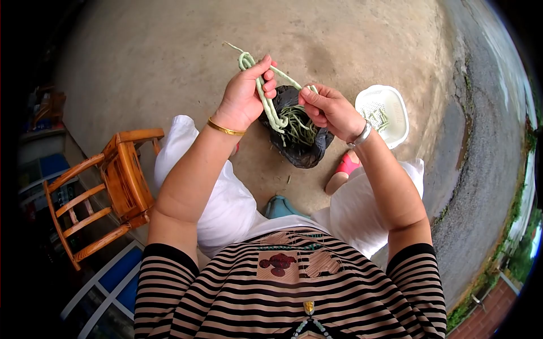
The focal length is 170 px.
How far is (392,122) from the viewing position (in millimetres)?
671

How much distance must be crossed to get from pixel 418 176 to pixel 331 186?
42.0 cm

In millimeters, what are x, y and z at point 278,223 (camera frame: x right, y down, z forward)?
(-11, 122, 396)

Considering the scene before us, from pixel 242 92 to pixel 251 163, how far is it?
0.53 meters

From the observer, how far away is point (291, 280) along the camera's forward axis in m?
0.21

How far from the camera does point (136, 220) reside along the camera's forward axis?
0.48 meters

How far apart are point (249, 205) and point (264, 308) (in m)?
0.30

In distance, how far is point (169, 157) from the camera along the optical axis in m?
0.27

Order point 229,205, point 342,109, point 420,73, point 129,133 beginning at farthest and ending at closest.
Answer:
point 420,73 > point 129,133 > point 229,205 > point 342,109

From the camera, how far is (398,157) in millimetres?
739

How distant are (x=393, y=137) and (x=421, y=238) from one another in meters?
0.62

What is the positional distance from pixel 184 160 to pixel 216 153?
0.194 ft

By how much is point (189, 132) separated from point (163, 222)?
20.2cm

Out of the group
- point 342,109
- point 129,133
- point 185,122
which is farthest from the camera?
point 129,133

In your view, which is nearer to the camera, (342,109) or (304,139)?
(342,109)

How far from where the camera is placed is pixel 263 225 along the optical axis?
400mm

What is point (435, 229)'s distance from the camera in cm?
95.1

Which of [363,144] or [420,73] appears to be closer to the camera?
[363,144]

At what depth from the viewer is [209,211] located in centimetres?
33.3

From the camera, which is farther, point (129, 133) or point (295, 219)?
point (129, 133)

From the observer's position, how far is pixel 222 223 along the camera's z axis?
0.36 meters

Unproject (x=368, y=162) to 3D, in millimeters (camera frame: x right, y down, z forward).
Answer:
(144, -17, 271)

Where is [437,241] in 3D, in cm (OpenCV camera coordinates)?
(133.2, 60.1, 96.4)
